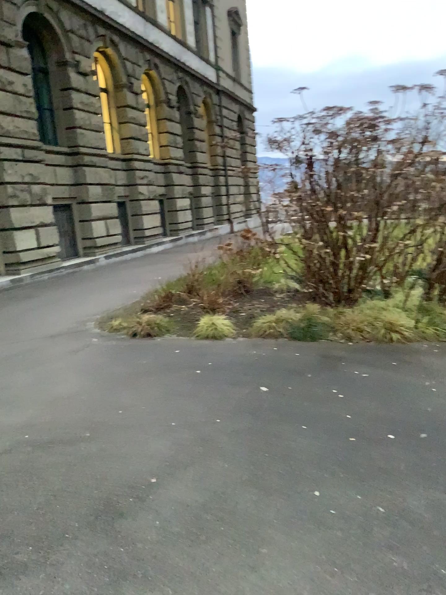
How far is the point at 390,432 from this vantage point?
322cm

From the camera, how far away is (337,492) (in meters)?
2.61

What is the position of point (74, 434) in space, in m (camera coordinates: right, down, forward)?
(-1.02, 1.00, 3.43)

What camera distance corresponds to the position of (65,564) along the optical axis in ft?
7.21

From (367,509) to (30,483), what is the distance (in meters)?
1.87

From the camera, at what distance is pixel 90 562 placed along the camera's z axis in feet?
7.22

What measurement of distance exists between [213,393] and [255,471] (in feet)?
4.01

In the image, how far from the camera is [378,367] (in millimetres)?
4348

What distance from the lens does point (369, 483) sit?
105 inches

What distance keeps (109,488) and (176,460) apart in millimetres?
438

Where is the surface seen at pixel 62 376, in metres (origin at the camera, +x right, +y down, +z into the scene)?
(-1.49, 0.80, 4.62)

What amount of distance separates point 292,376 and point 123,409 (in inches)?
57.2

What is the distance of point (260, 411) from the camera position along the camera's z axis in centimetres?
362

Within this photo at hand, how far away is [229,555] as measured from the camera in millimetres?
2184

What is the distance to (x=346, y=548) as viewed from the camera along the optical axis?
220cm

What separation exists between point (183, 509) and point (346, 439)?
1.19 meters

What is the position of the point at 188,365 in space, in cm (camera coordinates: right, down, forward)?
(-32, 70, 470)
